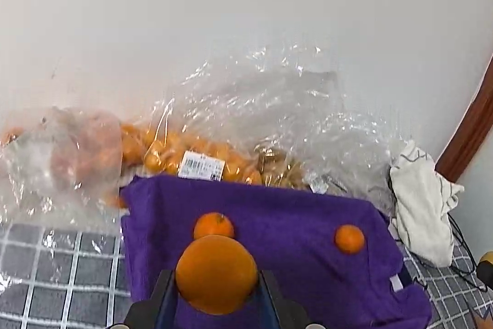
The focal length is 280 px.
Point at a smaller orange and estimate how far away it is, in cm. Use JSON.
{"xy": [211, 224], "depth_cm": 28.9}
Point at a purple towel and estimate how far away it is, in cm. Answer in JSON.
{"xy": [288, 228], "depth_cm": 35.7}
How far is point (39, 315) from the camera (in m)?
0.207
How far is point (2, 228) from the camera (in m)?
0.237
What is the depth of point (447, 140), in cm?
51.7
